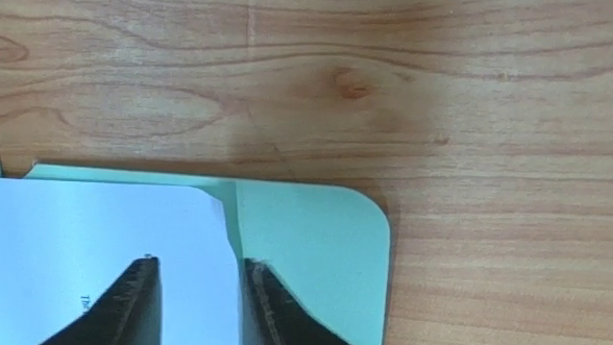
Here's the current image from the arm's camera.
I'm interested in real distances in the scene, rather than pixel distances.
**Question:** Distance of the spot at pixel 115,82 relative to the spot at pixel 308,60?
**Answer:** 4.8 cm.

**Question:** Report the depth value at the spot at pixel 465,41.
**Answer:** 15.1 cm.

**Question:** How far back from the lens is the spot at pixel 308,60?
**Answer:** 15.6 cm.

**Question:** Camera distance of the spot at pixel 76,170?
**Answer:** 17.5 cm.

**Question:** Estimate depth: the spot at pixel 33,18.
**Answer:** 15.7 cm.

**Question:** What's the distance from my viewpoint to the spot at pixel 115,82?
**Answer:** 16.3 cm.

